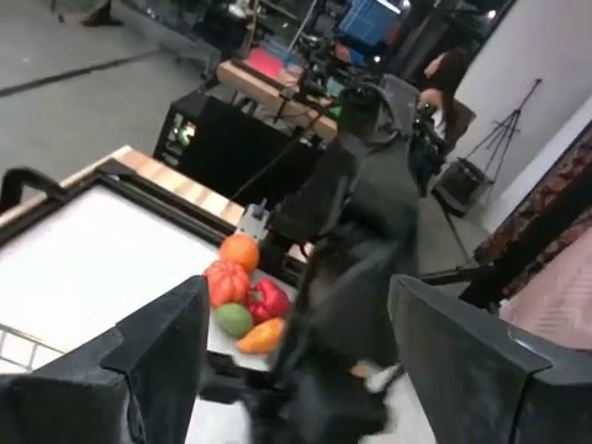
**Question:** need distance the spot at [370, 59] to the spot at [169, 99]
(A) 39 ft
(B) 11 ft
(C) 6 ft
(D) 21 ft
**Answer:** C

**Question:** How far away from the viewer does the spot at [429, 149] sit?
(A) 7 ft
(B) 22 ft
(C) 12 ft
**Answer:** A

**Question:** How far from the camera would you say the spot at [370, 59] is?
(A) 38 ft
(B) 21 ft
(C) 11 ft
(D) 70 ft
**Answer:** C

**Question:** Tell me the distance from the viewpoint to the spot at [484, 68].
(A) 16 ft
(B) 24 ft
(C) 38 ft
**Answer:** A

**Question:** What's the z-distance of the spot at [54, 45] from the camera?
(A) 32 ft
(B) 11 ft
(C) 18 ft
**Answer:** B

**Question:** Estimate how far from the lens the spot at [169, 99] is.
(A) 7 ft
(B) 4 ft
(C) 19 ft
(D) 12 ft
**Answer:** D

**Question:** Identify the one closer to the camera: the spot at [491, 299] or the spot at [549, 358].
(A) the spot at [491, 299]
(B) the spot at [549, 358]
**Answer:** B

